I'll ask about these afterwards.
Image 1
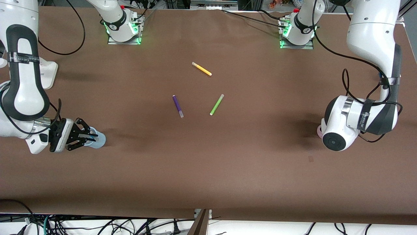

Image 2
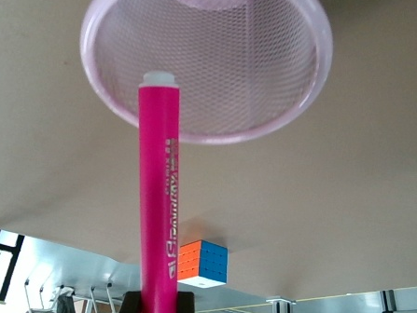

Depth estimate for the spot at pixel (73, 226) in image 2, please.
Around 55.0 centimetres
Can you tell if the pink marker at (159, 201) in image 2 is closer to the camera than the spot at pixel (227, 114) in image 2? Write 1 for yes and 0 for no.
1
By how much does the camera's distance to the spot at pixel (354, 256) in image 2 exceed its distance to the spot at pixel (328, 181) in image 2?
Around 22.2 centimetres
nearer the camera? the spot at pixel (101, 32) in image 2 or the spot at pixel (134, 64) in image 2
The spot at pixel (101, 32) in image 2
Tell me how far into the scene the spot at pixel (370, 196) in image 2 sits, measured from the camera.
Around 42.5 centimetres
